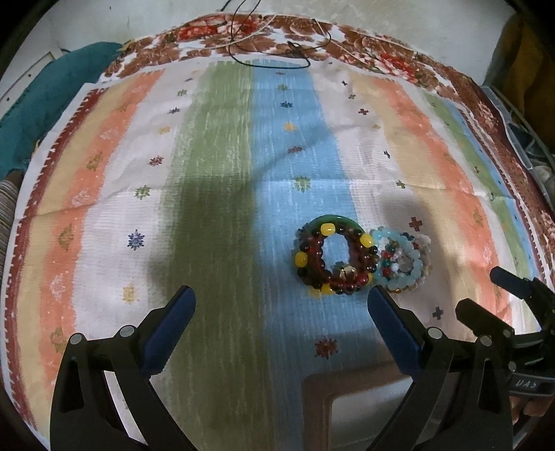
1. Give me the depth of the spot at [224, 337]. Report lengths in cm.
About 16.3 centimeters.
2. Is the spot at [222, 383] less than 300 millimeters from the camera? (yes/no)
Yes
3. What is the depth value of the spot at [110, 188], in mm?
About 212 millimeters.
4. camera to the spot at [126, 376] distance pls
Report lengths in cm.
Maybe 4.2 centimeters.
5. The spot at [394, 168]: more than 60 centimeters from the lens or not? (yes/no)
No
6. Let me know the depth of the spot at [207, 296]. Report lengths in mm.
Approximately 178 millimeters.
